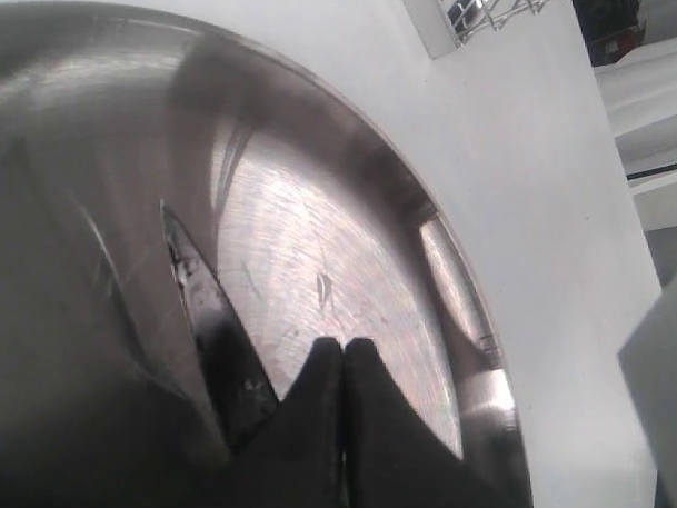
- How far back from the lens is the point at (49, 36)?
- About 11.1 cm
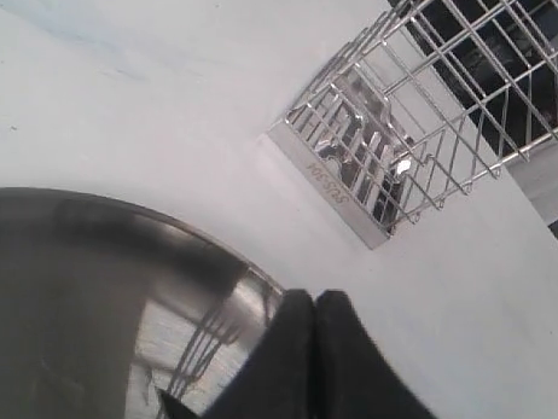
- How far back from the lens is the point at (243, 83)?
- About 35.5 cm
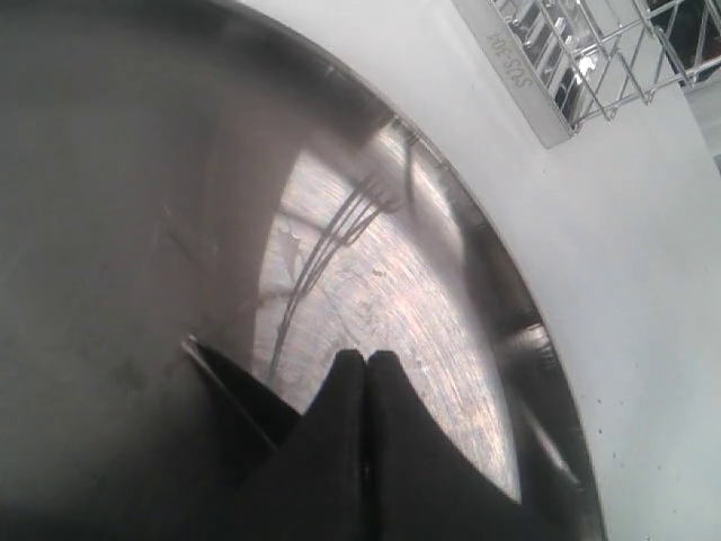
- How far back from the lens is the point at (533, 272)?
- About 23.1 cm
